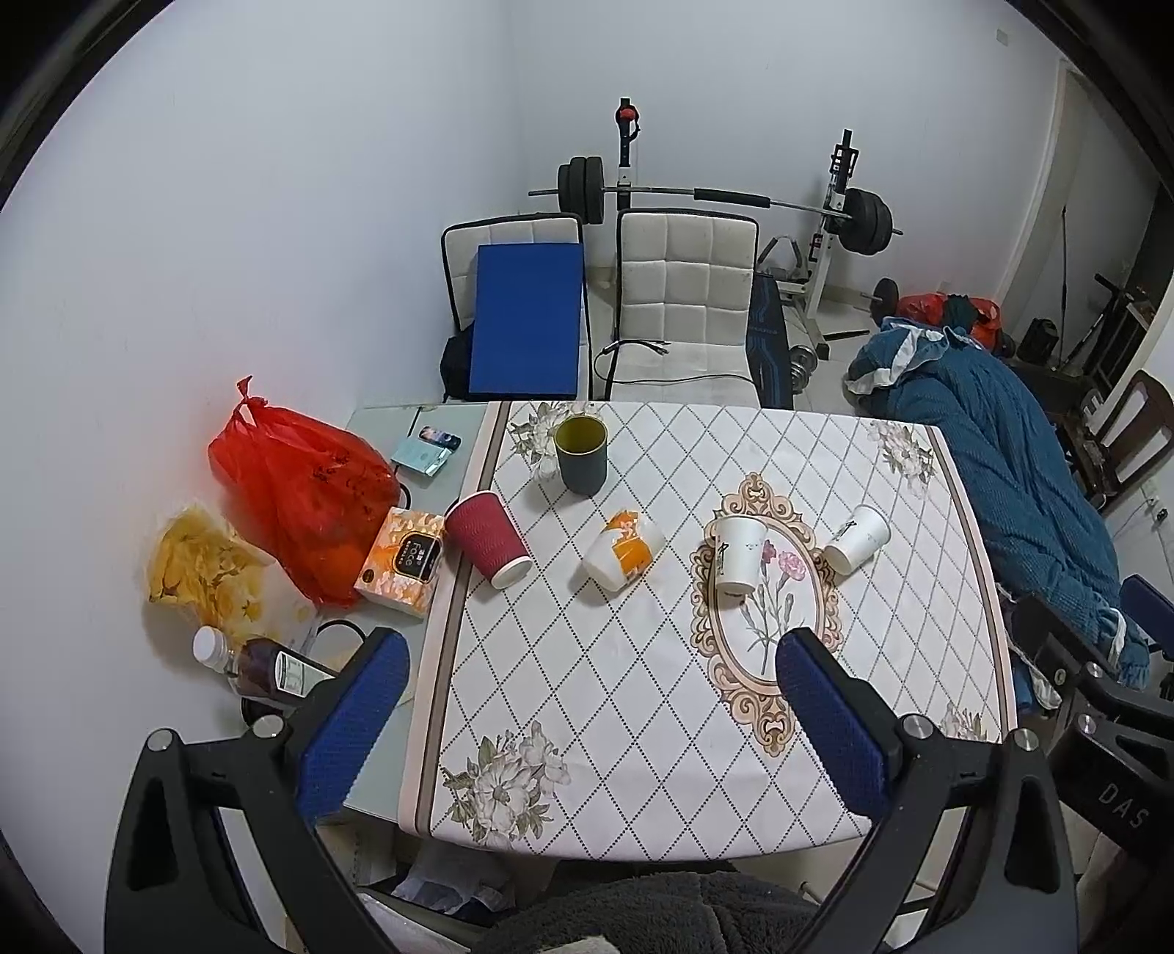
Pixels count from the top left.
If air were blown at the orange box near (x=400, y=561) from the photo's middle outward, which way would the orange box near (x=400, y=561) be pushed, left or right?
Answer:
Left.
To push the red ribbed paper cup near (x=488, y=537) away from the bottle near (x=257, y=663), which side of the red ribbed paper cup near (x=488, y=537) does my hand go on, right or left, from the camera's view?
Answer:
Left.
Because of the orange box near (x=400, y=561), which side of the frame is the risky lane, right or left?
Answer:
Left.
